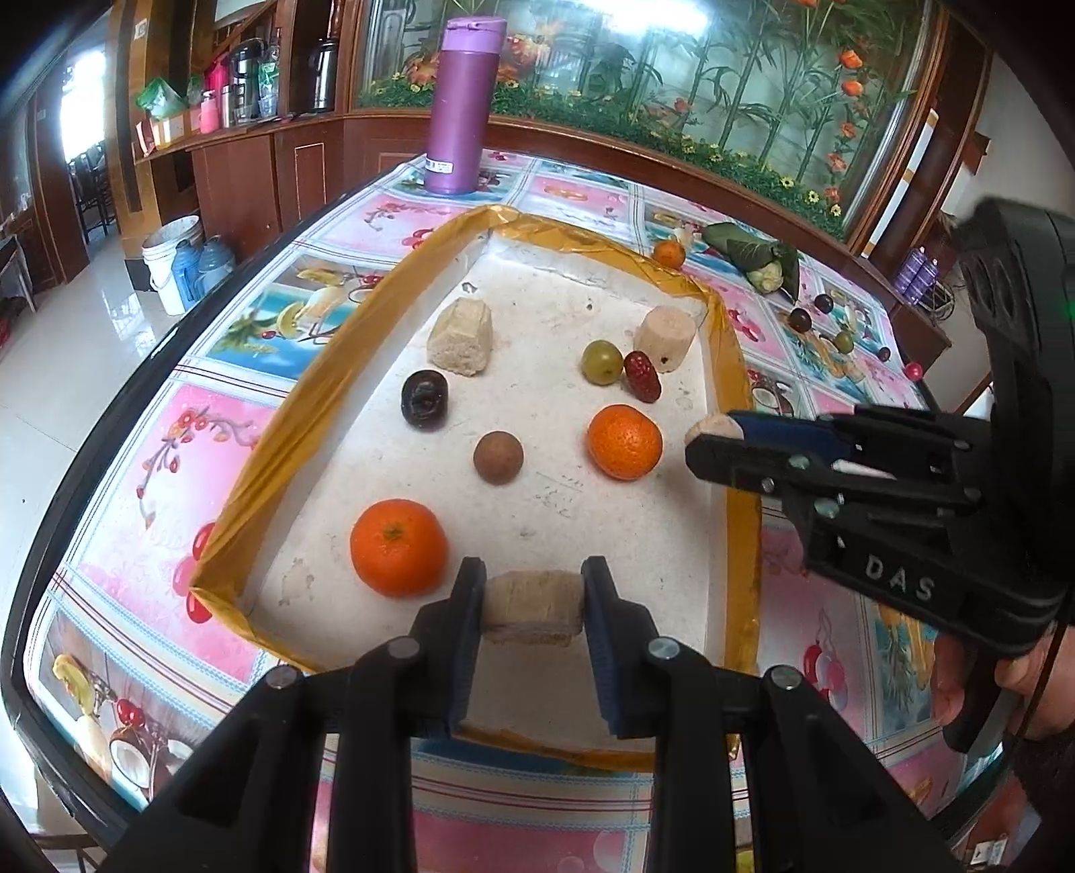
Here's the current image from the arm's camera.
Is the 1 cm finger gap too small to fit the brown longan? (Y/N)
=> Y
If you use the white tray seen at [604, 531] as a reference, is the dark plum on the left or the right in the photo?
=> left
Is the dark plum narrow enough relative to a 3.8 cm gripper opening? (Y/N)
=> Y
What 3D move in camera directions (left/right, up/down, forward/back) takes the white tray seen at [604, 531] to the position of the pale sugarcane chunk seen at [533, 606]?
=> left: 3.2 cm; down: 0.6 cm; back: 7.9 cm
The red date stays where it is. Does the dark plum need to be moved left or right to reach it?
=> right
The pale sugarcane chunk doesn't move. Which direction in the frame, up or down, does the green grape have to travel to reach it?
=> down
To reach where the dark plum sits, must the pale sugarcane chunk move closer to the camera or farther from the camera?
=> farther
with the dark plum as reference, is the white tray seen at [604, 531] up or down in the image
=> down
